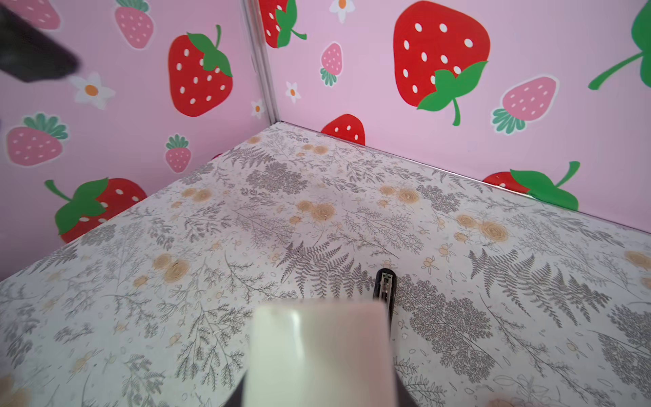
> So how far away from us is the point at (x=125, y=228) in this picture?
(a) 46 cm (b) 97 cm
(a) 46 cm
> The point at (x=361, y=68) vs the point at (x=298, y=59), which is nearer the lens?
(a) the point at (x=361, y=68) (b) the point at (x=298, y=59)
(a) the point at (x=361, y=68)
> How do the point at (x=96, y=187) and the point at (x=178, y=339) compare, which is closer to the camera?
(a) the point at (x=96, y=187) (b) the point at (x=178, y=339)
(b) the point at (x=178, y=339)
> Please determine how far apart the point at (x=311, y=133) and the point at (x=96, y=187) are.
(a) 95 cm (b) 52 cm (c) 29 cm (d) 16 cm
(b) 52 cm
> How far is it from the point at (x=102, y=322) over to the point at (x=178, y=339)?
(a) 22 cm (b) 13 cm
(b) 13 cm
